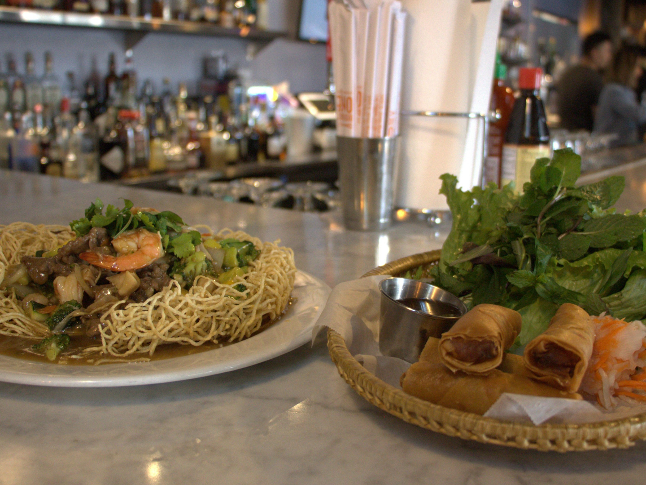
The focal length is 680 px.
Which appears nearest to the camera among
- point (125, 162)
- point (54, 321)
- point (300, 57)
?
point (54, 321)

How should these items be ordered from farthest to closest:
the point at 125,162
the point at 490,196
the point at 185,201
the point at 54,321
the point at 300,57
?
the point at 300,57 > the point at 125,162 > the point at 185,201 > the point at 490,196 > the point at 54,321

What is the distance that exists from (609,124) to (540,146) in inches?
148

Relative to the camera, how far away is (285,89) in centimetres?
420

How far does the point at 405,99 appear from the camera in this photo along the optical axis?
1329 millimetres

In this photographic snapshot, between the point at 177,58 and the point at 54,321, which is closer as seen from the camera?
the point at 54,321

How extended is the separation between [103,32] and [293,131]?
115 cm

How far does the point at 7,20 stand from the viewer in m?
2.59

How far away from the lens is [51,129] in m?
2.94

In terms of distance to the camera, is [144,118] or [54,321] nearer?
[54,321]

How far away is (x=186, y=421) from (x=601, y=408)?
0.35 m

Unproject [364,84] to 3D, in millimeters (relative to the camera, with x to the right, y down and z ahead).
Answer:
(75, -283, 1214)

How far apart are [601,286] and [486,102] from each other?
2.21ft

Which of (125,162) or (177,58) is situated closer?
(125,162)

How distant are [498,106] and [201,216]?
700mm

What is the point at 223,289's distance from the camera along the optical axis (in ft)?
2.40

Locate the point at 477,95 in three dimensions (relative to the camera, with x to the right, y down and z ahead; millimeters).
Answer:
(299, -285, 1310)

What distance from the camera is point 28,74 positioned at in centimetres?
299

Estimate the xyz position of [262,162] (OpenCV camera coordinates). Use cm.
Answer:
(-32, -43, 363)

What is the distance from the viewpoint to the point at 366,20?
46.2 inches

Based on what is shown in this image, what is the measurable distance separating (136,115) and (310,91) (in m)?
1.85

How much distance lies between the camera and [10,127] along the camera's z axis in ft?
9.15

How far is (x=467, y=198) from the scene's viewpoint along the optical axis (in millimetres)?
909
